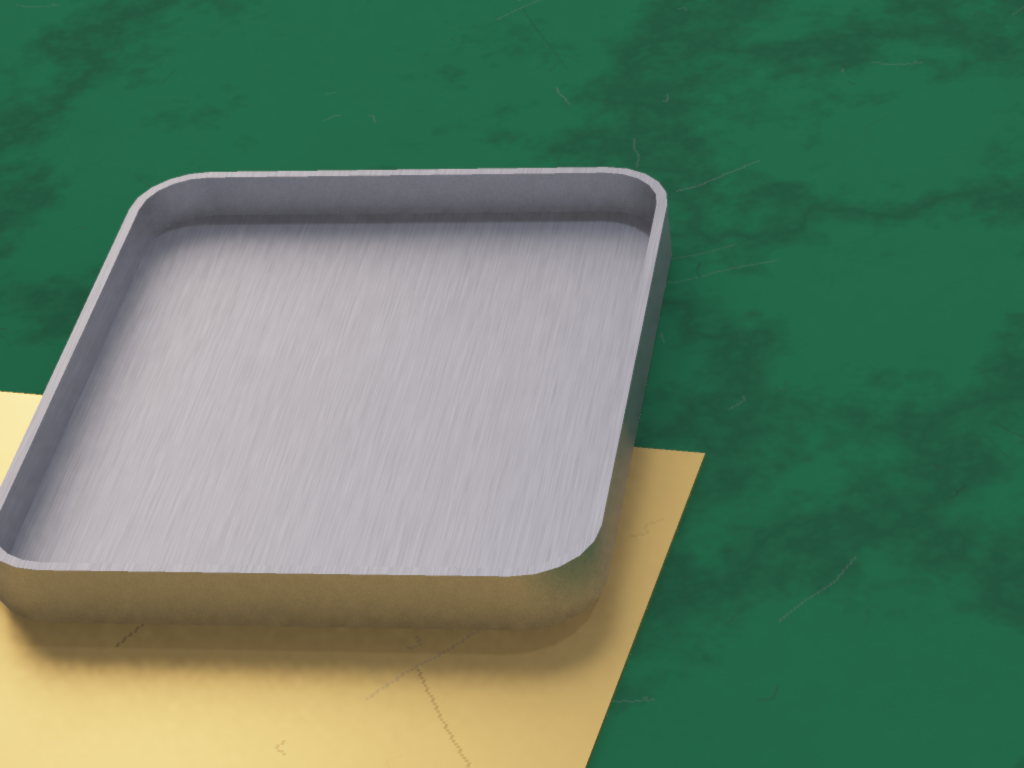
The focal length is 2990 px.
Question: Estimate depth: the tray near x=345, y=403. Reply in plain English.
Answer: Close to 0.648 metres.

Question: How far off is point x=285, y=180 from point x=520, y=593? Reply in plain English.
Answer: About 0.165 metres.

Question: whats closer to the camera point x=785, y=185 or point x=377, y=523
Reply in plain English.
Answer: Point x=377, y=523.

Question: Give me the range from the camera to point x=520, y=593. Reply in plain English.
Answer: Maybe 0.580 metres.

